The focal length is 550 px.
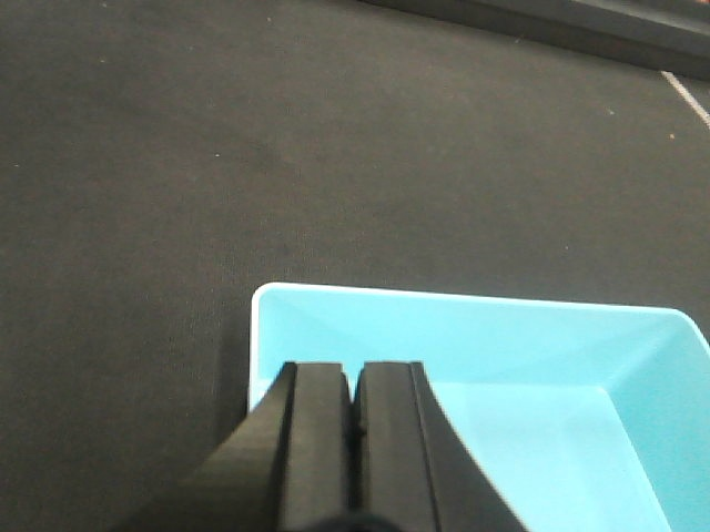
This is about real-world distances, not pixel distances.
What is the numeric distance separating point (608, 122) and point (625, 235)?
0.805 feet

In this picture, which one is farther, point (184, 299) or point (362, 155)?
point (362, 155)

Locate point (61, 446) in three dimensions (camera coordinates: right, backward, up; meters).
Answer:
(-0.168, -0.330, -0.122)

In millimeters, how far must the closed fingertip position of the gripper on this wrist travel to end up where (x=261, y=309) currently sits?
206

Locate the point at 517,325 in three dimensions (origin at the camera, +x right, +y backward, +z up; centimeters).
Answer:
(12.2, -38.4, -5.8)

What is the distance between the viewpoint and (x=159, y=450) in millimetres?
344

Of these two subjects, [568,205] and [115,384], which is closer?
[115,384]

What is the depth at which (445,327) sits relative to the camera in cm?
37.5

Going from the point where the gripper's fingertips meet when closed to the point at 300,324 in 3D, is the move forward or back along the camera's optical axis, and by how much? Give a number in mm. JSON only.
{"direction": "forward", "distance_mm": 230}

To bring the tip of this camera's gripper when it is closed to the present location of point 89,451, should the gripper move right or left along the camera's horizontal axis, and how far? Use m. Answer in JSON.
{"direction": "left", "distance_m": 0.153}

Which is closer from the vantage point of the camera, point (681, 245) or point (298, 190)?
point (298, 190)

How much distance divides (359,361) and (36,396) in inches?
8.19

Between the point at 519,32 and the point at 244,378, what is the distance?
767 millimetres

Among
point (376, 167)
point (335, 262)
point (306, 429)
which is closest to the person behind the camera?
point (306, 429)

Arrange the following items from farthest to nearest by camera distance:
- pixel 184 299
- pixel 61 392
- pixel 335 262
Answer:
pixel 335 262 → pixel 184 299 → pixel 61 392

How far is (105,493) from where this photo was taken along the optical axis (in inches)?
12.62

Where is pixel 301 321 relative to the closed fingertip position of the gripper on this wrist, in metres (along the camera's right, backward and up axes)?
(-0.027, -0.229, -0.021)

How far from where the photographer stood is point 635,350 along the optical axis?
0.42m

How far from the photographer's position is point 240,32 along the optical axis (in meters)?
0.69

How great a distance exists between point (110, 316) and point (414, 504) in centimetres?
36.5

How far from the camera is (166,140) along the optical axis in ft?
1.73

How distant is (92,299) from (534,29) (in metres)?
0.81

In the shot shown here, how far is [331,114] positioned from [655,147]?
481mm

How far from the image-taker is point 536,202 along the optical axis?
0.62m

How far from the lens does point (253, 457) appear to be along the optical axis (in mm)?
82

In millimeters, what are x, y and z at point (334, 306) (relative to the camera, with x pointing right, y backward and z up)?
(-5, -344, -40)

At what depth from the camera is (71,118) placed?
513 mm
